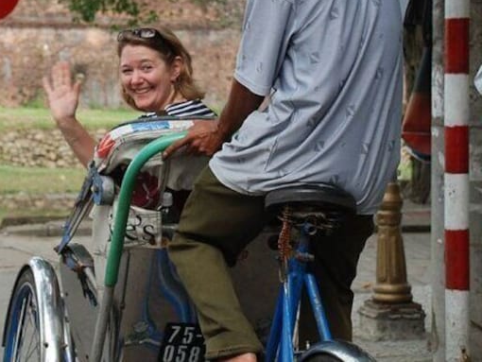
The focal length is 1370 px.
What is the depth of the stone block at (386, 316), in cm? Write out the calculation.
Edge pixels: (357, 318), (425, 323)
True size ≈ 36.4 cm
Apparent size = √((425 - 357)² + (323 - 318)²) = 68 px
Depth = focal length × true size / apparent size = 1370 × 36.4 / 68 = 733.4 cm
